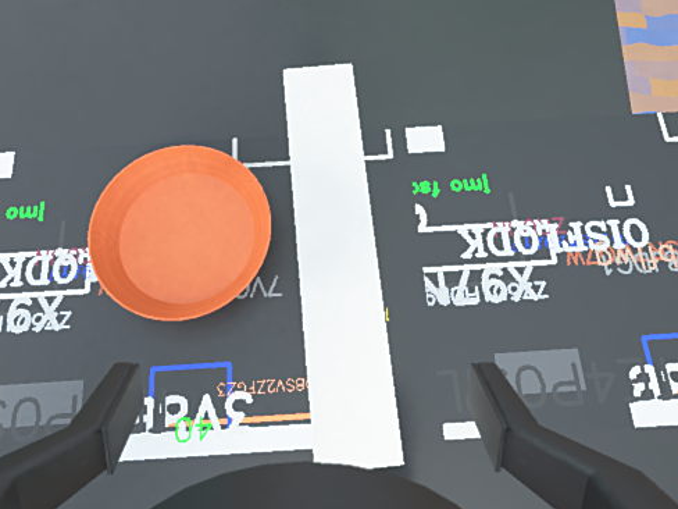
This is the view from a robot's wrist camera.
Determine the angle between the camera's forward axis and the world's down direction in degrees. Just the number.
15
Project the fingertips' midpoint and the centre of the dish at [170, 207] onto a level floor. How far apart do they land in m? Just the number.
0.131
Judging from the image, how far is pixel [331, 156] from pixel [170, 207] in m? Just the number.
0.172
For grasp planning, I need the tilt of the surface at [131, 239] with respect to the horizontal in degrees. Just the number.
0
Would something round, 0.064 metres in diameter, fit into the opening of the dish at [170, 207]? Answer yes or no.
yes
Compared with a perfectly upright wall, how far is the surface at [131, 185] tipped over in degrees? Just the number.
35
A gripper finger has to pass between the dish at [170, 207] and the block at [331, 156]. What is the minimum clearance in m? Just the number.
0.019
